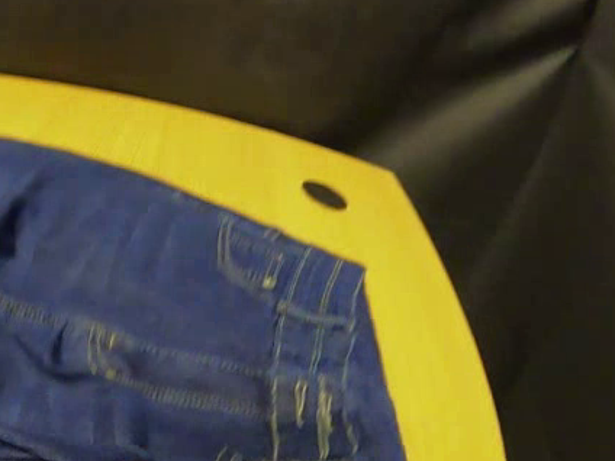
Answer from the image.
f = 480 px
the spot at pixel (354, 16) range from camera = 57 centimetres.
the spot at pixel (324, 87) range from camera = 63 centimetres.
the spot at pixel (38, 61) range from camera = 50 centimetres.
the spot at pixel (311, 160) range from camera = 64 centimetres.
